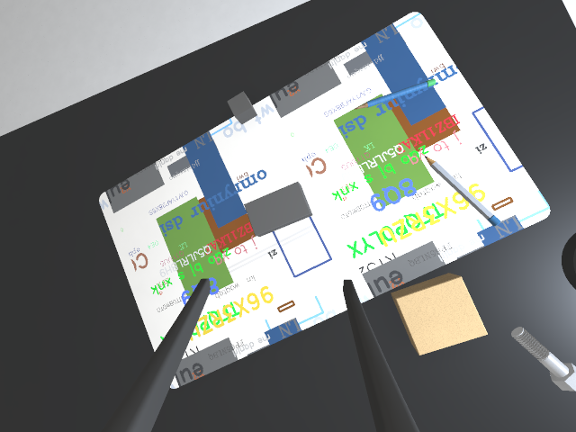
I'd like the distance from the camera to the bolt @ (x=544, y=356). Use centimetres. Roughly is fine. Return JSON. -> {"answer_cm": 33}
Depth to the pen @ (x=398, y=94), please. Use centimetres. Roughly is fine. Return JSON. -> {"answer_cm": 40}
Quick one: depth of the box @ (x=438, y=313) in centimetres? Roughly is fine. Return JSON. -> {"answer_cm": 34}
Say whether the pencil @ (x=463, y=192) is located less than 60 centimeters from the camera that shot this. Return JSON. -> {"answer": true}
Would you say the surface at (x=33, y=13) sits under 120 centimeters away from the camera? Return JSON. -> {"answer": false}
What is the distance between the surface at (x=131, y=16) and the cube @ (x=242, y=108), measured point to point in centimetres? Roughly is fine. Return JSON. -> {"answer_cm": 169}
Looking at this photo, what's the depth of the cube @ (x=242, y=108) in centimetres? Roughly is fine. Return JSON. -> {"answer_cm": 42}
